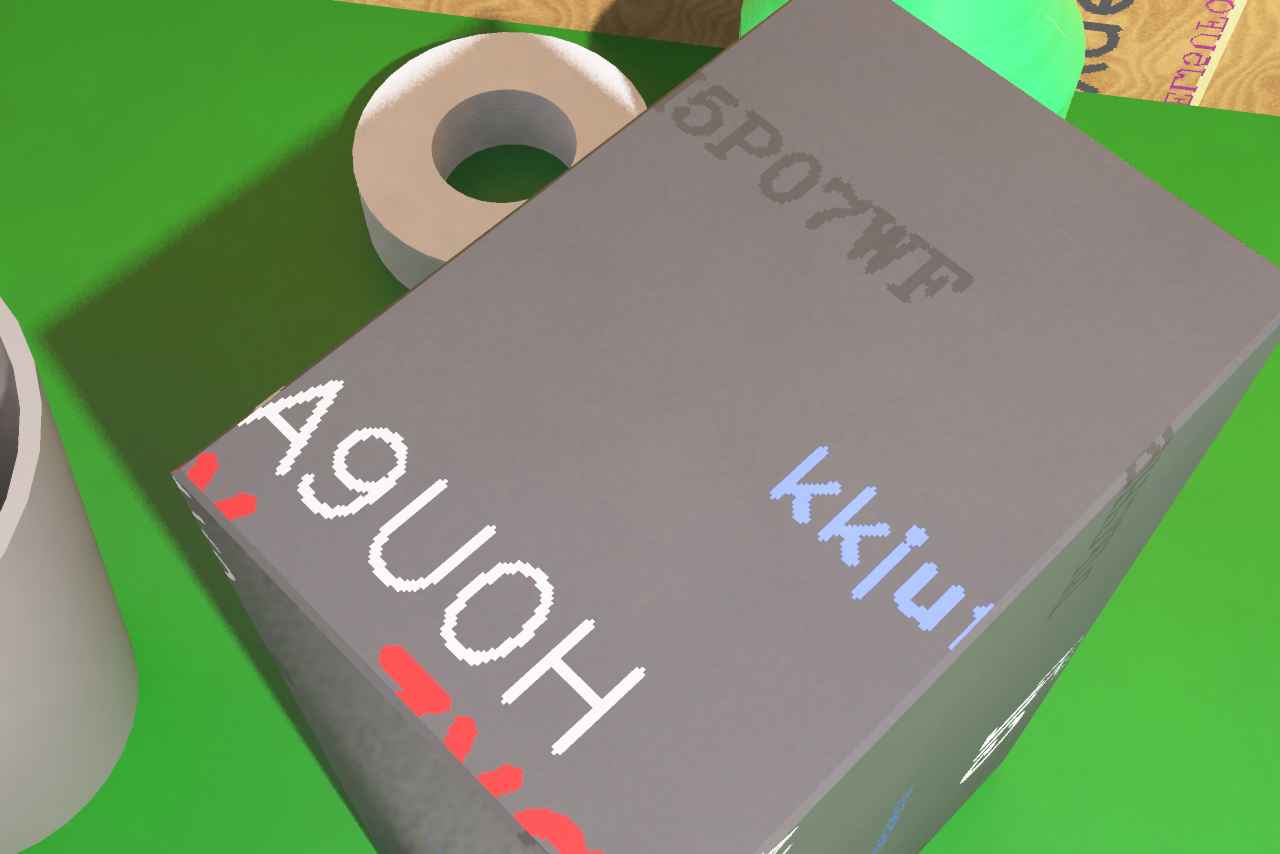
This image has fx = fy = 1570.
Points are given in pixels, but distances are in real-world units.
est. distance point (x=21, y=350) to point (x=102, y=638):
2.5 inches.
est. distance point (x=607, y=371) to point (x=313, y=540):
1.3 inches.
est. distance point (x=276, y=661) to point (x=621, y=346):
2.6 inches.
